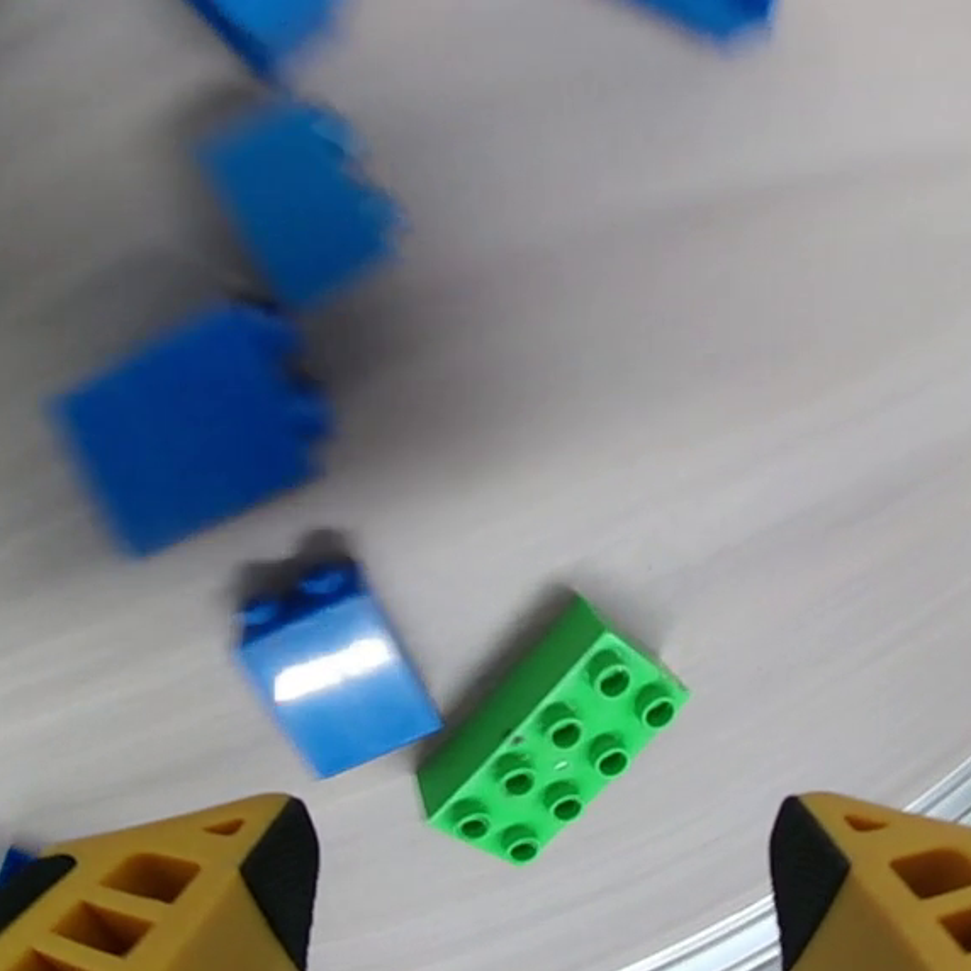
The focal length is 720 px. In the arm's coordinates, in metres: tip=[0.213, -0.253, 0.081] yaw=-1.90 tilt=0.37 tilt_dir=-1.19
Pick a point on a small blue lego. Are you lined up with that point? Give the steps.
Small blue lego: at (335, 671)
Going straight down, the gripper lands at: (436, 645)
Offset right in the image ≈ -0.023 m
Offset up in the image ≈ 0.003 m
Image right, in the arm's axes = (cos(yaw), sin(yaw)) = (cos(-1.90), sin(-1.90)) = (-0.323, -0.946)
Image up, in the arm's axes = (-sin(yaw), cos(yaw)) = (0.946, -0.323)
Move = offset right · image right + offset up · image up = -0.023 · (-0.323, -0.946) + 0.003 · (0.946, -0.323) = (0.010, 0.021) m
New position = tip + move = (0.213, -0.253) + (0.010, 0.021) = (0.223, -0.232) m
Distance to move = √(0.010² + 0.021²) = 0.023 m
Lined up (within 0.02 m)? 0.023 ≥ 0.02, so no
